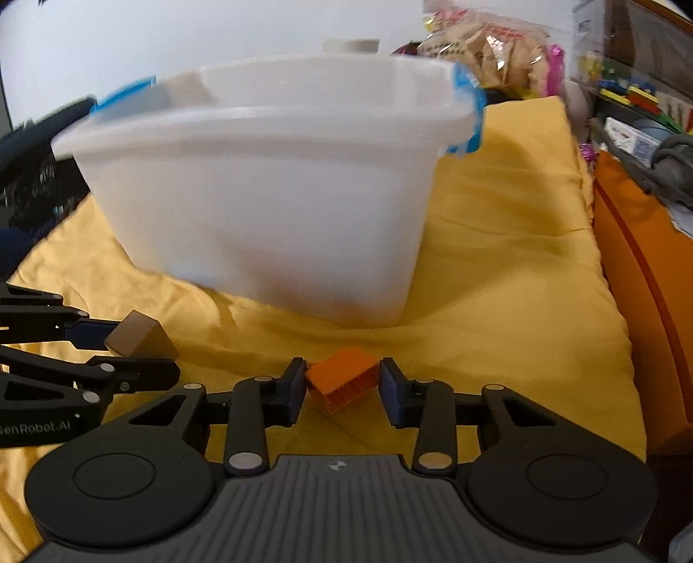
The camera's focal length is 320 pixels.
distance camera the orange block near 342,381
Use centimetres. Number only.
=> 13.0
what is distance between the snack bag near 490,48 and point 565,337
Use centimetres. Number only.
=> 41.4
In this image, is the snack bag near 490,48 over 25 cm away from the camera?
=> yes
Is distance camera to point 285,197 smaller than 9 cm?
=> no
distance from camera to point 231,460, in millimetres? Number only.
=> 55
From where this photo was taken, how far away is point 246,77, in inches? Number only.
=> 9.8
